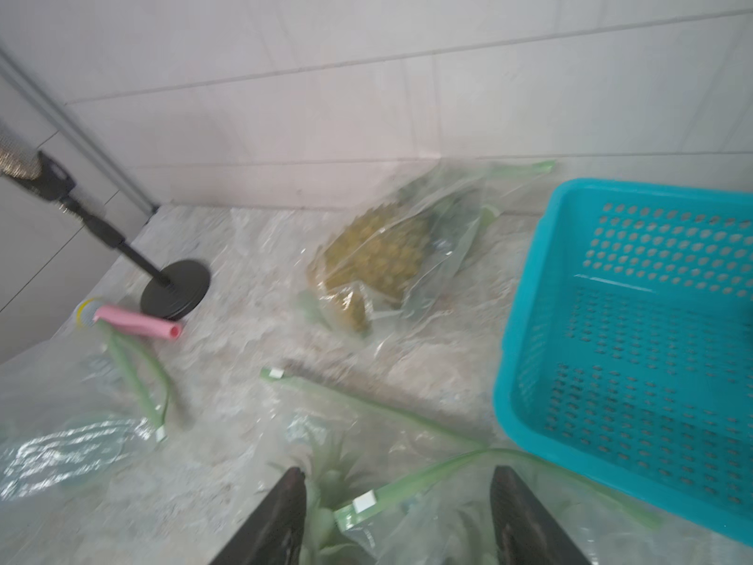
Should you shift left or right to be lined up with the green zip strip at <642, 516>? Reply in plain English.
The green zip strip at <642, 516>? right.
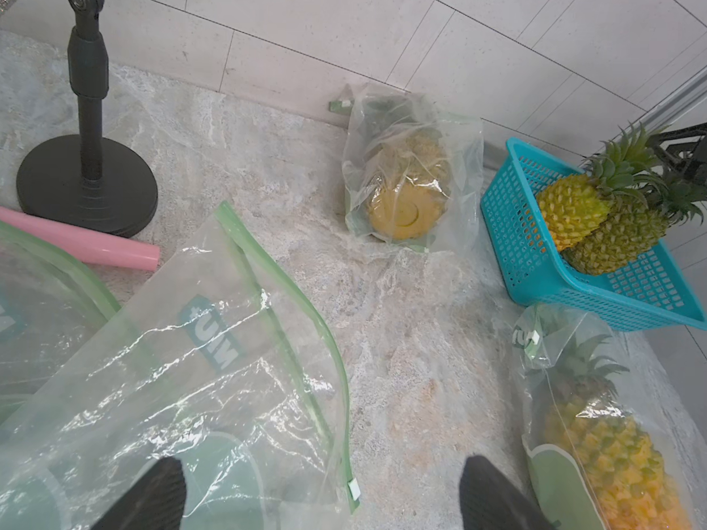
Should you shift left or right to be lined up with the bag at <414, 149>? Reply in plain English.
The bag at <414, 149>? right.
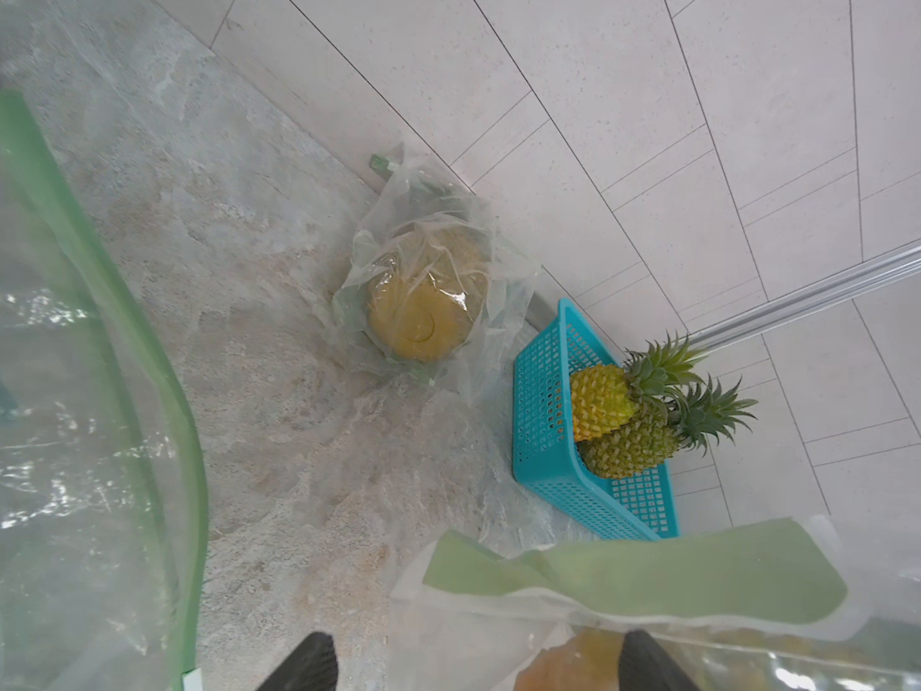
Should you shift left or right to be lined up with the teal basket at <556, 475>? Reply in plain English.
The teal basket? right.
